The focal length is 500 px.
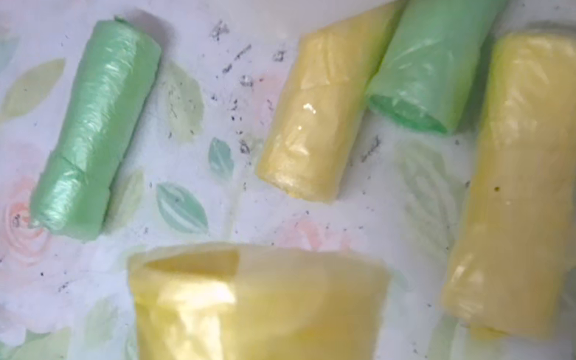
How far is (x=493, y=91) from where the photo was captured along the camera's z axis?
7.74 inches

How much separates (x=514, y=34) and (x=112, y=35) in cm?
18.1

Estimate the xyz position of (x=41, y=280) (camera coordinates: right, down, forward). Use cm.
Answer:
(-14.4, 5.5, 27.2)

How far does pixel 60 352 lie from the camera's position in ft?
0.860

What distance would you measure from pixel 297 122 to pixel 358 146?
37 mm

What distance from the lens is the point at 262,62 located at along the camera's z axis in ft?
0.836

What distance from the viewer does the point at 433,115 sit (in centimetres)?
19.9

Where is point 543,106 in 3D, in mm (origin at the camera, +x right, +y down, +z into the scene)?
(90, -24, 189)

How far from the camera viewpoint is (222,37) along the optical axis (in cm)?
26.3

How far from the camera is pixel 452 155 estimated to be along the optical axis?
22.2 cm

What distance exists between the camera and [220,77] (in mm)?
259

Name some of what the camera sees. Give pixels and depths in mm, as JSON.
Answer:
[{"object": "green roll", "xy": [441, 57], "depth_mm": 200}]

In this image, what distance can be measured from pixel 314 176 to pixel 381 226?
40 mm

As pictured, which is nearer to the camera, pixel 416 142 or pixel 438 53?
pixel 438 53

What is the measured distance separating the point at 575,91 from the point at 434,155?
56 mm

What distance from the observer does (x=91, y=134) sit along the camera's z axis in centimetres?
24.4

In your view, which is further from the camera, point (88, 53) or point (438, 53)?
point (88, 53)
